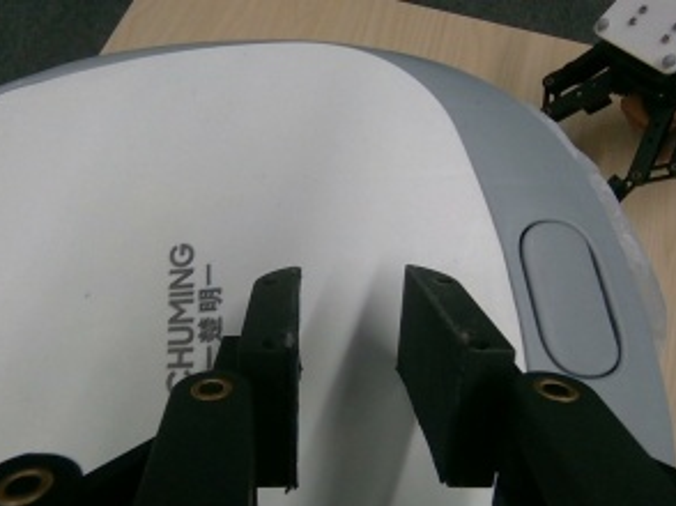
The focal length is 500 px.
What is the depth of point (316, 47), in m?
0.154
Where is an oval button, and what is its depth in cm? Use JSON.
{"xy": [566, 290], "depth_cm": 12.5}
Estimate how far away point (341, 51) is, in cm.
15.3
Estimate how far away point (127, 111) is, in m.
0.146
